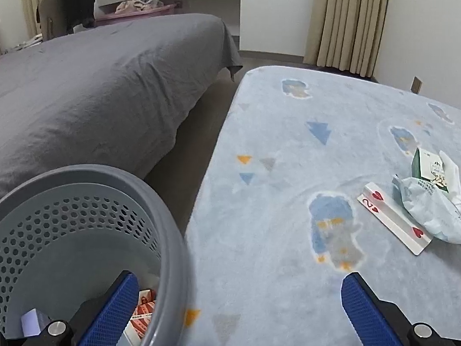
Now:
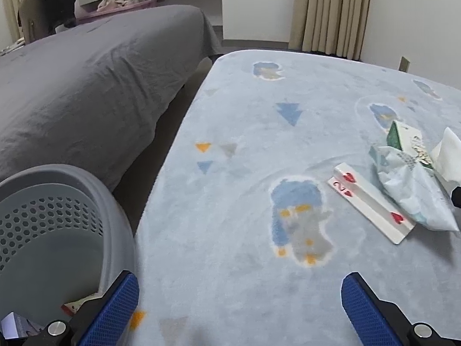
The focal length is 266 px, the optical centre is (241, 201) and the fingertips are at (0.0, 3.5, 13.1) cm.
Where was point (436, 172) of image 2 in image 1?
[450, 195]
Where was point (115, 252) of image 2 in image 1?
[171, 253]
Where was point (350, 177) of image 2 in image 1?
[378, 195]
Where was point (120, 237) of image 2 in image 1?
[173, 240]
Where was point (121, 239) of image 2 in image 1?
[175, 241]
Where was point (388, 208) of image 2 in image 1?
[410, 223]
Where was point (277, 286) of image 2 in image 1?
[319, 288]
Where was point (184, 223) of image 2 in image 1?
[233, 229]
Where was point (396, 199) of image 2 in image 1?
[420, 221]
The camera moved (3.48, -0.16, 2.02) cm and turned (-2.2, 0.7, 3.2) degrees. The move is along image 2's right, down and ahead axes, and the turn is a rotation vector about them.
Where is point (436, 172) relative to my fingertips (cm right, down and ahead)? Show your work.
Same point in image 1: (450, 195)
Lens distortion: too large to triangulate
Depth by eye ≈ 21.0 cm
Right of the camera ≈ 19.4 cm
Down from the camera ≈ -2.8 cm
Offset = (right, down, depth) − fingertips = (19.4, -2.8, 21.0) − (0.0, 3.5, 13.1) = (19.4, -6.3, 7.9) cm
Between the fingers? no
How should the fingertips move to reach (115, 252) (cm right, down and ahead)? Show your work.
Same point in image 1: (171, 253)
Lens distortion: too large to triangulate
Depth by eye ≈ 15.8 cm
Right of the camera ≈ -8.2 cm
Down from the camera ≈ 3.4 cm
Offset = (right, down, depth) − fingertips = (-8.2, 3.4, 15.8) − (0.0, 3.5, 13.1) = (-8.2, -0.1, 2.7) cm
Between the fingers? no
